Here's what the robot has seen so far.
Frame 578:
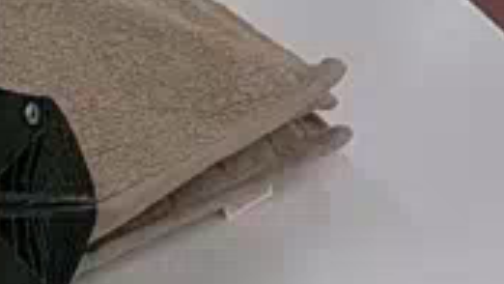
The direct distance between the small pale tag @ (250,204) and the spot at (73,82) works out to 85 mm.
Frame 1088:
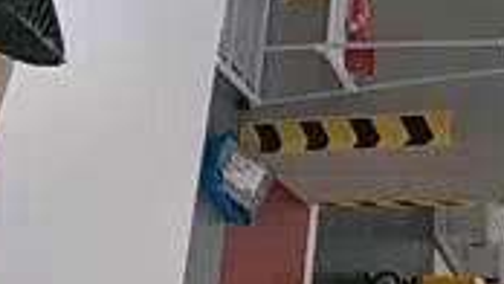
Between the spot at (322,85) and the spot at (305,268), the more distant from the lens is the spot at (305,268).
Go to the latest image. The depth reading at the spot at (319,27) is 2528 mm.
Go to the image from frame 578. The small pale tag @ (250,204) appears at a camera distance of 267 mm.
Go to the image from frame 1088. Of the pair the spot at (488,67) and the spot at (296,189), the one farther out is the spot at (296,189).
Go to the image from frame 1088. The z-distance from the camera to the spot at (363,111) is 2306 mm.
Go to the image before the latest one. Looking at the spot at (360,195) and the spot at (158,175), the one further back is the spot at (360,195).
